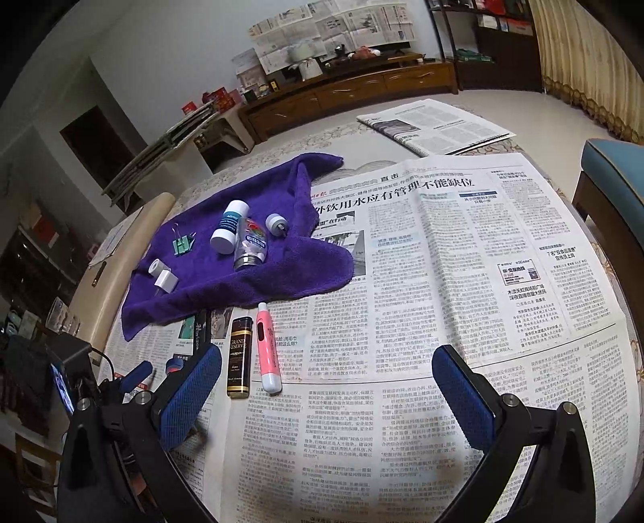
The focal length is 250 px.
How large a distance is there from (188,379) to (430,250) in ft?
0.69

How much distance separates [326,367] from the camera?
188mm

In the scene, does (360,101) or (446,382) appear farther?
(360,101)

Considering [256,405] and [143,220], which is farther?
[143,220]

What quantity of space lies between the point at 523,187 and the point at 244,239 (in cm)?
33.7

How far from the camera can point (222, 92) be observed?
1625 millimetres

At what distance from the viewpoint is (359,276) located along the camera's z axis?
0.23 meters

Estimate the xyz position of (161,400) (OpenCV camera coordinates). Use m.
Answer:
(-0.055, 0.042, 0.061)

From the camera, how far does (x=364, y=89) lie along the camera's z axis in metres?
1.54

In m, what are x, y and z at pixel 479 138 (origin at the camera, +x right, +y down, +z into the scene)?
(0.235, -0.210, 0.288)

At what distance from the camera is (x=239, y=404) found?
19.2 centimetres

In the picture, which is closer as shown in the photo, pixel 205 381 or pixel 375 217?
pixel 205 381

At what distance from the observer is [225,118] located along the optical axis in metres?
1.63

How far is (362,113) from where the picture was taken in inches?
62.71

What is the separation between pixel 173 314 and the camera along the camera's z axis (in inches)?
10.86

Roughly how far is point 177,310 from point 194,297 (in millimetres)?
45

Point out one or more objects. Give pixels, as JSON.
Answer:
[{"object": "blue-cushioned chair", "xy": [616, 177]}]

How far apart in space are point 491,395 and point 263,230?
0.952 ft
